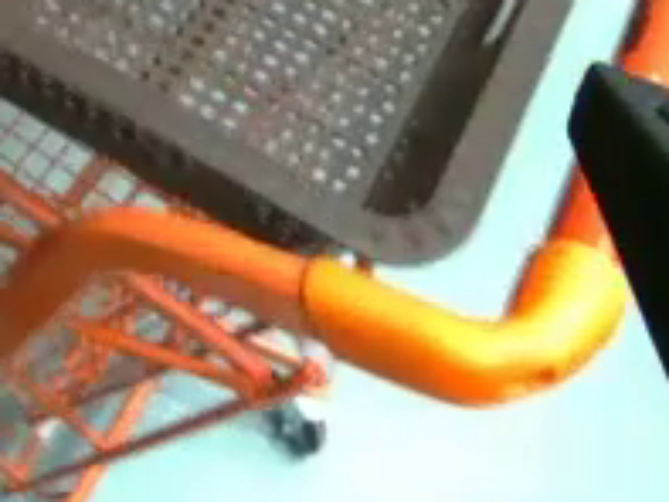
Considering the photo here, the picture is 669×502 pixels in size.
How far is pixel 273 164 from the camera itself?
14.84 inches

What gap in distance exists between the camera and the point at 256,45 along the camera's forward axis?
51.4 centimetres

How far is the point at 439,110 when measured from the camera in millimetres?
504

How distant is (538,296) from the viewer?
0.347 m

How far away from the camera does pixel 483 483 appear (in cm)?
134.2

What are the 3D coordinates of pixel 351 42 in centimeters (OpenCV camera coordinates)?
(0.7, -9.9, 53.3)

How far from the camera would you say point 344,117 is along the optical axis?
51.0cm

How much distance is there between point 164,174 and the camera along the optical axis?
393mm

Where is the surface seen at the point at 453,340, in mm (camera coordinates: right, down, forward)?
(31, 24, 331)

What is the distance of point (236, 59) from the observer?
1.665 ft

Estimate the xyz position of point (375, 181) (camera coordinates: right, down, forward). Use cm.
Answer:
(1.6, -3.1, 49.6)

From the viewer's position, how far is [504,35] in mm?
446
